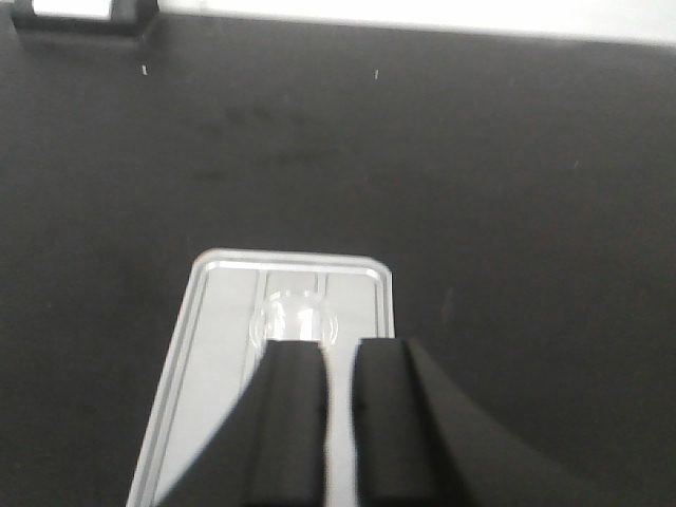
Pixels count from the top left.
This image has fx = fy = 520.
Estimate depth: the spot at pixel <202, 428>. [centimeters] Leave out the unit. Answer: 30.9
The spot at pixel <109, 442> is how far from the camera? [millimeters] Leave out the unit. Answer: 307
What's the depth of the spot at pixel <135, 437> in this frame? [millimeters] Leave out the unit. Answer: 309
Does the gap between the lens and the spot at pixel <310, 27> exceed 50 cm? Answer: yes
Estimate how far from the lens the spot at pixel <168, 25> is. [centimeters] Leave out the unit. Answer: 65.6
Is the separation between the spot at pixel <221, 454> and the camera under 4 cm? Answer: no
